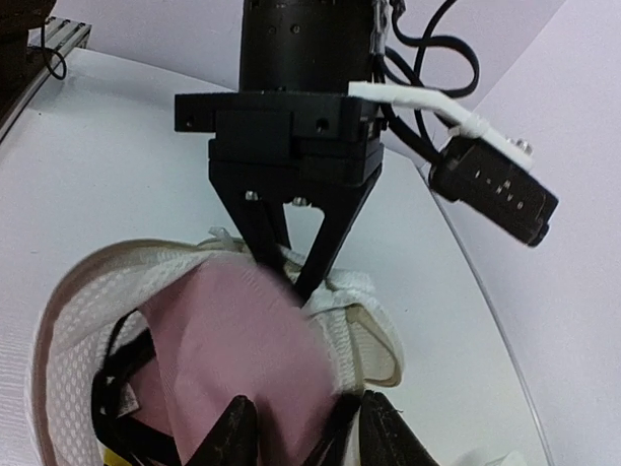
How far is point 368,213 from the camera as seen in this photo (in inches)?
20.04

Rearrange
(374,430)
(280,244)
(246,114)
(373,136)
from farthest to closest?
(280,244) → (373,136) → (246,114) → (374,430)

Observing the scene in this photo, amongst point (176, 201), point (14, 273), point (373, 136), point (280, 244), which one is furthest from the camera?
point (176, 201)

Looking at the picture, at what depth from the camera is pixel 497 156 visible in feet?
0.371

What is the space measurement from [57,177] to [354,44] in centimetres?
30.1

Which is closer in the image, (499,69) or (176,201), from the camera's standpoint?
(176,201)

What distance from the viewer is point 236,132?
0.111m

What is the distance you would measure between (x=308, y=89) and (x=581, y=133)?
61.1 cm

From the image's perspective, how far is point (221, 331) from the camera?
125 mm

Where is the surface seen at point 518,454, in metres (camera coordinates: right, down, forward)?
(0.185, 0.196, 0.229)

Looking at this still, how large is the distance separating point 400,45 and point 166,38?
0.401 meters

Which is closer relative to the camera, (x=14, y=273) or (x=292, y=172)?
(x=292, y=172)

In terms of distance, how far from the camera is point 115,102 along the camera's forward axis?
38.1 centimetres

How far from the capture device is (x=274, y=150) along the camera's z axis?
0.366ft

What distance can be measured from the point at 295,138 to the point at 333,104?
17 mm

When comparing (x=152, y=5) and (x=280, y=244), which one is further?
(x=152, y=5)

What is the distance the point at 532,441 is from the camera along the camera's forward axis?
0.368 m

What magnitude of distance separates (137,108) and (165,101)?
0.168 feet

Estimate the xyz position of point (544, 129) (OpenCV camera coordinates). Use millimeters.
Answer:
(445, -197, 542)

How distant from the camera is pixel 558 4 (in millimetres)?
504

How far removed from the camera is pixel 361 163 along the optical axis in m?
0.112

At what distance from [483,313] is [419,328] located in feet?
0.601

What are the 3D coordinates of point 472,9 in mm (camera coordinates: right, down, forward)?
(306, -421, 518)
